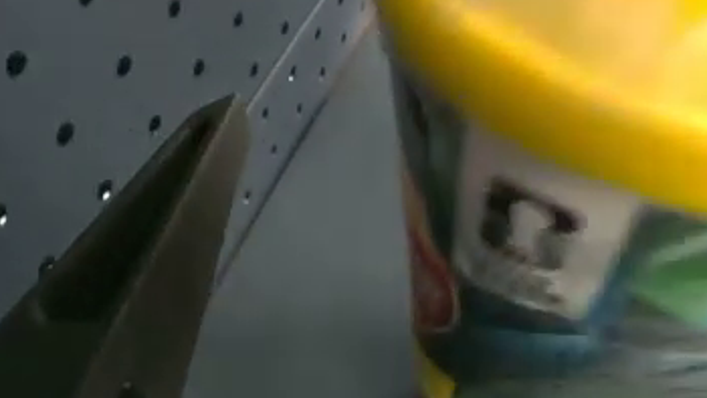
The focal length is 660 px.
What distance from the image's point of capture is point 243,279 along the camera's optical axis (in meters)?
0.277

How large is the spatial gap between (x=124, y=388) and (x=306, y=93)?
236mm

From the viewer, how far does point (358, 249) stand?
0.924 ft

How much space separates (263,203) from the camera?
0.301 m

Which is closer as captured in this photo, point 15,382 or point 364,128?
point 15,382

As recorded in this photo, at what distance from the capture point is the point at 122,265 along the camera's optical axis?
0.093m

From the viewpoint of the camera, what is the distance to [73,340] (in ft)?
0.265

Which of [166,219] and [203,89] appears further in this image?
[203,89]

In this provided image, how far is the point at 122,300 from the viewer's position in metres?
0.086

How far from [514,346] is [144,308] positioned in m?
0.047

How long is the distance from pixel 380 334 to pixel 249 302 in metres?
0.053

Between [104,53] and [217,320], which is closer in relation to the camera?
[104,53]

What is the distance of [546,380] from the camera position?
0.090m

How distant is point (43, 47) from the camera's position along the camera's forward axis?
0.169 meters

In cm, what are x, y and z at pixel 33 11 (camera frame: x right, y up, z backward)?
(-7.3, 4.4, -16.3)

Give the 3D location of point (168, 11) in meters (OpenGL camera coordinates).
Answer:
(-0.055, 0.057, -0.207)

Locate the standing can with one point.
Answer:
(623,180)

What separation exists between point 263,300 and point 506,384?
184 mm
